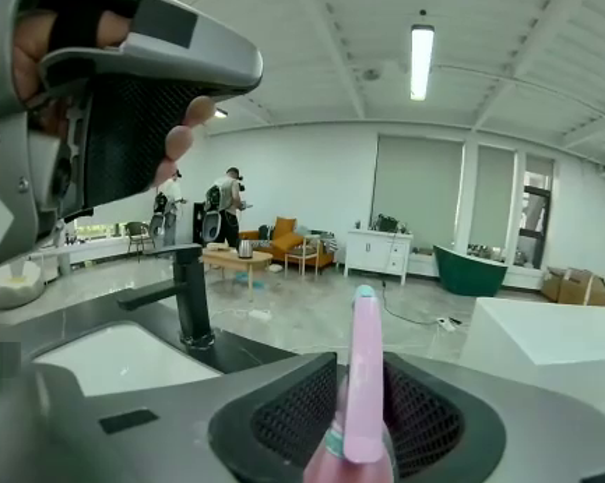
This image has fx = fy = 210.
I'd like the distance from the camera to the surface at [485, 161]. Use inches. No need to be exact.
103 in

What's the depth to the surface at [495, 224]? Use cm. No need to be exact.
268 cm

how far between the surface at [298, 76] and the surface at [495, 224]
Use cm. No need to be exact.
396 cm

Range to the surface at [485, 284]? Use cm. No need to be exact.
227 cm

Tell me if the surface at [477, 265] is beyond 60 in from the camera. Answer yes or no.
yes

